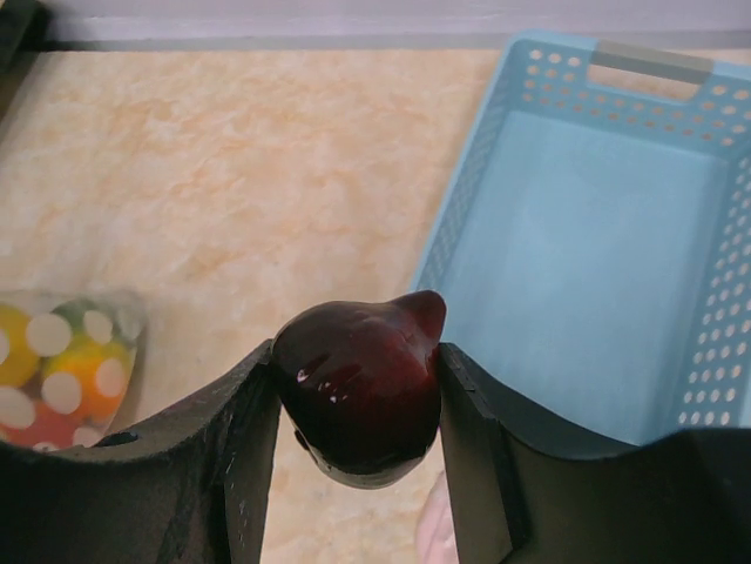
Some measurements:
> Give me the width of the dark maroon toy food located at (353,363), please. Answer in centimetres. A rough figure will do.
It measures about 4 centimetres.
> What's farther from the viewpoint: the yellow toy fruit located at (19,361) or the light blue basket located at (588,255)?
The farther one is the light blue basket.
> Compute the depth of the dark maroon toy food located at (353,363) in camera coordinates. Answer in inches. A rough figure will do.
5 inches, roughly.
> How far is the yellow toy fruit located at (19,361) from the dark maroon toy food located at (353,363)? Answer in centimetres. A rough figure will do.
Roughly 29 centimetres in a straight line.
